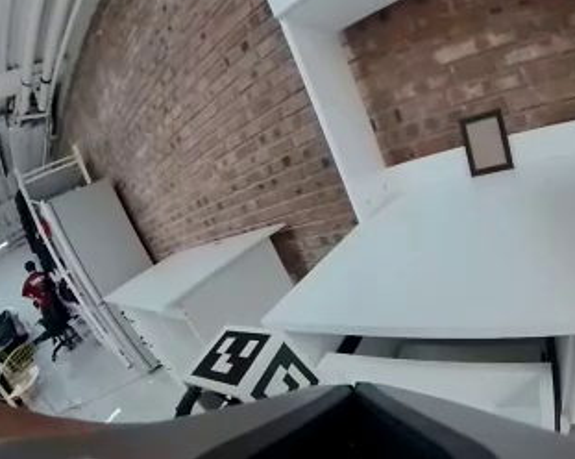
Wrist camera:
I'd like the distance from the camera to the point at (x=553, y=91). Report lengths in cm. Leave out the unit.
45.6
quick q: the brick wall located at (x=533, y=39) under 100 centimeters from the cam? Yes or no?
yes
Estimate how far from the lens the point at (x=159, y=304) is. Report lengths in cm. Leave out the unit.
85.4
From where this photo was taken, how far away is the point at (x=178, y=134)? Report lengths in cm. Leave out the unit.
142.0
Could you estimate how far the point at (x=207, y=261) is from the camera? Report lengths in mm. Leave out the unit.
1139
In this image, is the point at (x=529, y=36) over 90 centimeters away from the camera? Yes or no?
no
